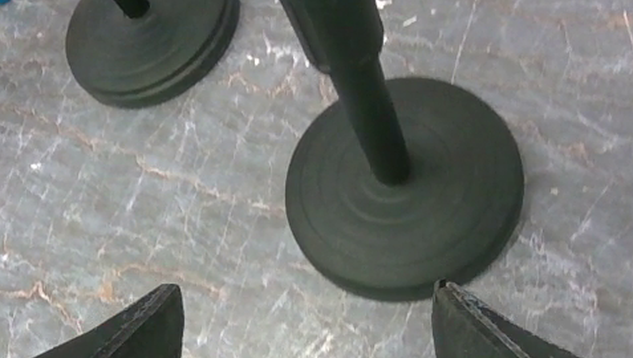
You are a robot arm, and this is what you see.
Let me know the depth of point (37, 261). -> 12.6 in
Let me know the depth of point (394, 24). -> 12.4 in
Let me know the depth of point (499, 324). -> 4.3 in
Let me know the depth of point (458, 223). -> 9.5 in
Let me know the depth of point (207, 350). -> 10.5 in
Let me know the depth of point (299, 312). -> 10.3 in
